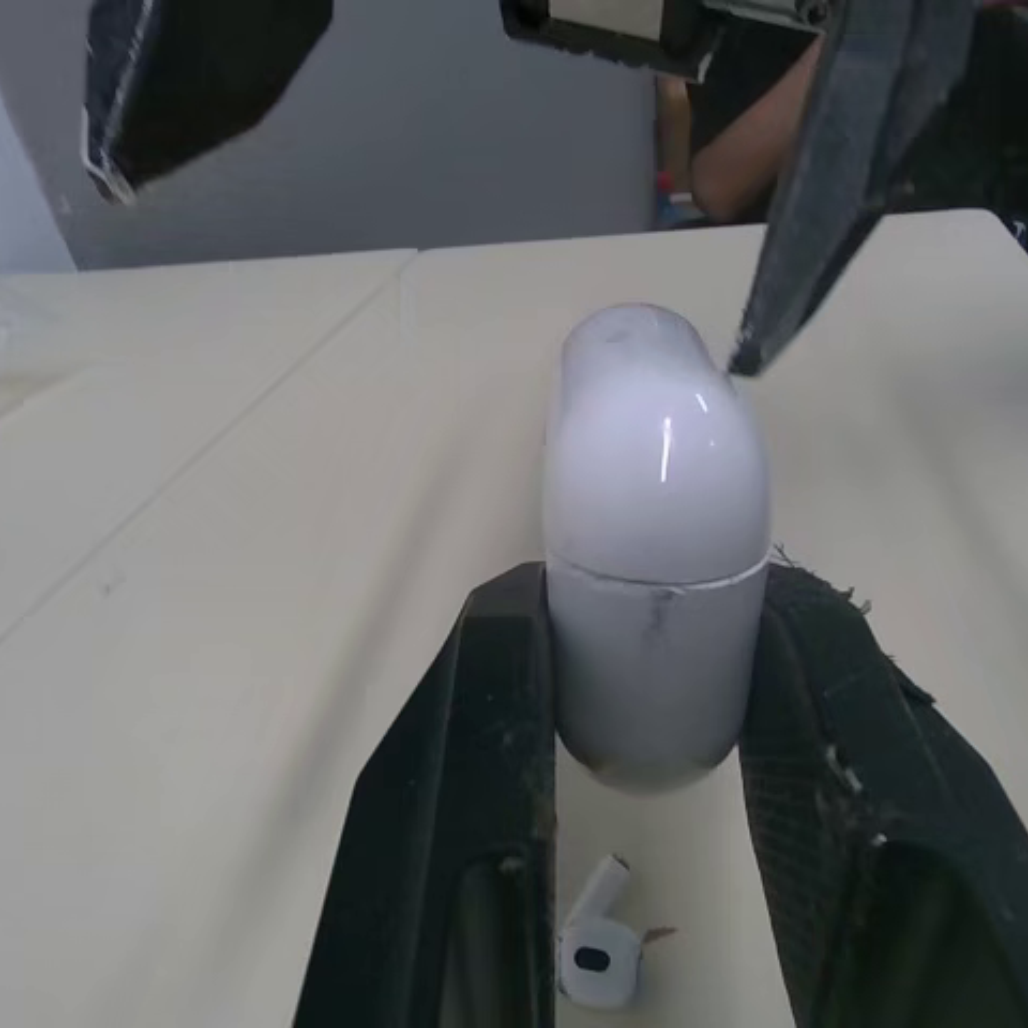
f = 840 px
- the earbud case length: 4.8cm
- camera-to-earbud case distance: 7.0cm
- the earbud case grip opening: 2.0cm
